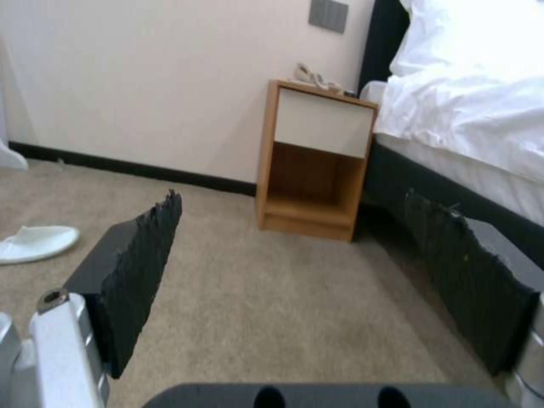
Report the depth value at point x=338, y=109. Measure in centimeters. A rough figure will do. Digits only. 103
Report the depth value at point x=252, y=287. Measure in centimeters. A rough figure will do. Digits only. 81
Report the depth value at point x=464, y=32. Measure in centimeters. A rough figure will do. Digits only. 101
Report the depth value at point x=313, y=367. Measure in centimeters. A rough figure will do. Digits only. 62
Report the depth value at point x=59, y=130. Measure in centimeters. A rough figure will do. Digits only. 124
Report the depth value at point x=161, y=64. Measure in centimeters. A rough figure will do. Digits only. 122
